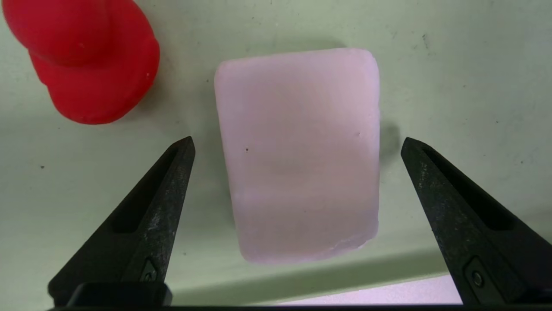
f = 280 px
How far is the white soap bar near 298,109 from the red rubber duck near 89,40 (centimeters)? About 6.9 cm apart.
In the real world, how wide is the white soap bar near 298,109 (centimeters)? Looks like 5.7 cm.
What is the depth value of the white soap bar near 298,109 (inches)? 3.9 in or so.
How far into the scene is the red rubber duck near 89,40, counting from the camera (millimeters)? It's 84 mm away.
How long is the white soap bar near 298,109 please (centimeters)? It comes to about 8.2 cm.
